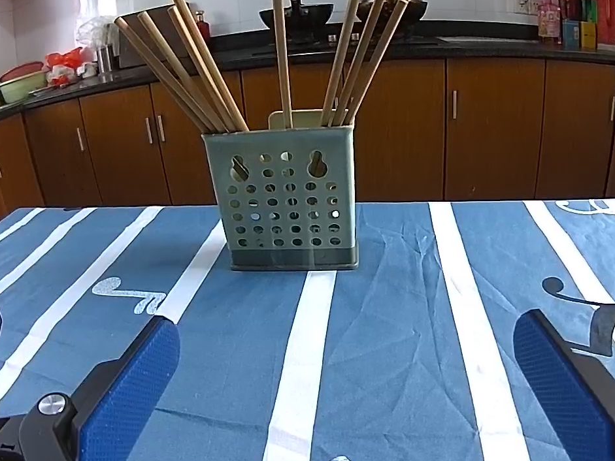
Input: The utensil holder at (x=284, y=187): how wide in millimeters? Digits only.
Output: 131
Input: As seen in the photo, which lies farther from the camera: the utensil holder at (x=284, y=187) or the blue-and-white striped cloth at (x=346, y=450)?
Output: utensil holder
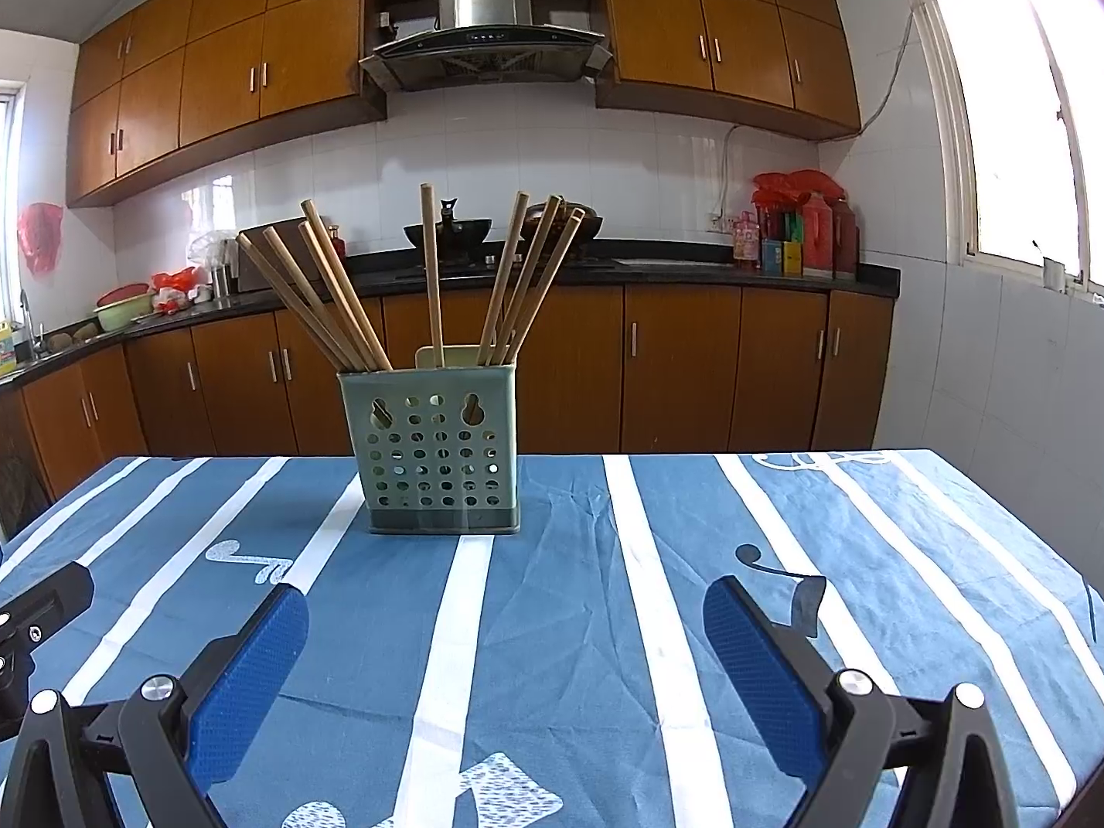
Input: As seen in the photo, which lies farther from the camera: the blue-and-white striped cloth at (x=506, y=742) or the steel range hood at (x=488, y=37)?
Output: steel range hood
